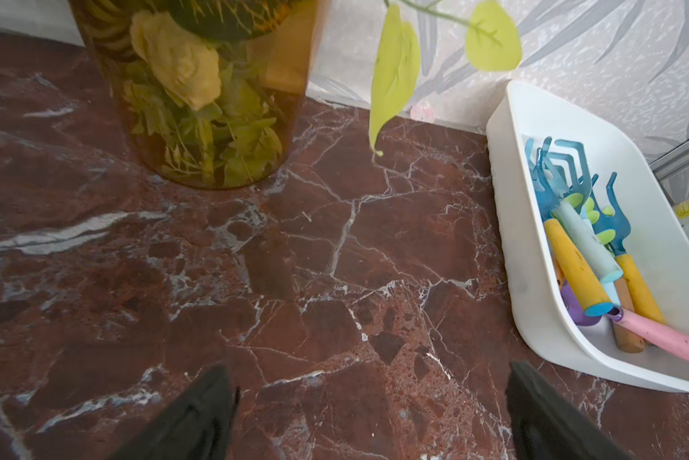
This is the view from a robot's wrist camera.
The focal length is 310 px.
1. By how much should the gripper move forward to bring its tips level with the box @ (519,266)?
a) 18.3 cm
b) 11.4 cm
a
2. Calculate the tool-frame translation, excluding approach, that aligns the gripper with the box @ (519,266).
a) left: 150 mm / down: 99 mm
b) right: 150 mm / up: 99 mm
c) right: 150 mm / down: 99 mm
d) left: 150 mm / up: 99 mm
c
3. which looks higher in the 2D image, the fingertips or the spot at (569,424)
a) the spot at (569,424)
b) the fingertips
b
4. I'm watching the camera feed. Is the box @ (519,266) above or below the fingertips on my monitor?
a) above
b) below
a
